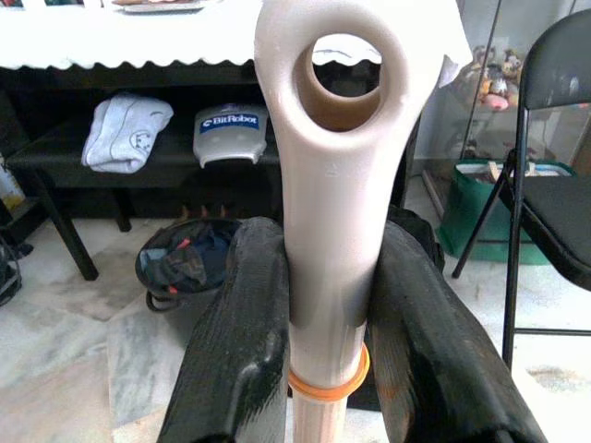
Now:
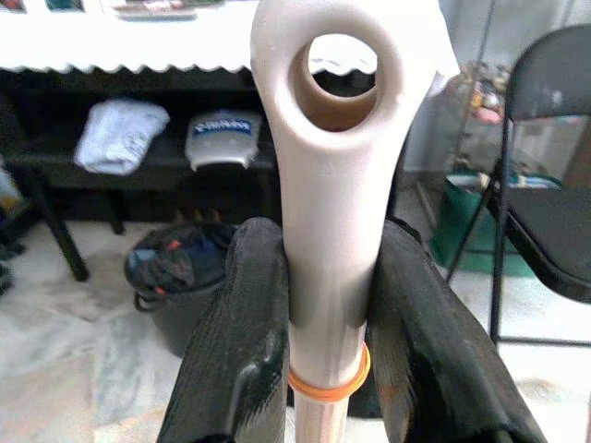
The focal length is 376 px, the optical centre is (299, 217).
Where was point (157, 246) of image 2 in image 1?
[168, 245]
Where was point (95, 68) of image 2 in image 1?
[97, 64]
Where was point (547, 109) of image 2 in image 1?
[562, 96]
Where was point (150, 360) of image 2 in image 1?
[165, 358]
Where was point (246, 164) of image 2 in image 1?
[254, 159]
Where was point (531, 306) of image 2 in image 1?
[545, 296]
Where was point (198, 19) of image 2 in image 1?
[203, 11]
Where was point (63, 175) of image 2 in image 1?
[67, 175]
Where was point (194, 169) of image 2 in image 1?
[202, 165]
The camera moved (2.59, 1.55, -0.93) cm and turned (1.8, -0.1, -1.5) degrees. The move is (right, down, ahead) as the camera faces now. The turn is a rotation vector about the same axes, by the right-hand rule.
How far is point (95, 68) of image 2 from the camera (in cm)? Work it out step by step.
Same point in image 1: (97, 64)
Lens distortion: small
Without the rotation = (97, 64) rotated by (-1.8, 0.1, 1.5) degrees = (104, 73)
Shift in x = 104 - 95 = 9 px, too small to triangulate
Depth: about 83.5 cm
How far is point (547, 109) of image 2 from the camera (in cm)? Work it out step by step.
Same point in image 1: (562, 96)
Lens distortion: small
Without the rotation = (562, 96) rotated by (-1.8, 0.1, 1.5) degrees = (563, 116)
Shift in x = 563 - 547 = 16 px
Pixels from centre = 563 - 299 = 264 px
Depth = (focal length * move right - pixels from centre * move ahead) / shift = (376 * 2.59 - 264 * (-0.93)) / 16 = (973.84 - (-245.52)) / 16 = 1219.36 / 16 = 76.2 cm
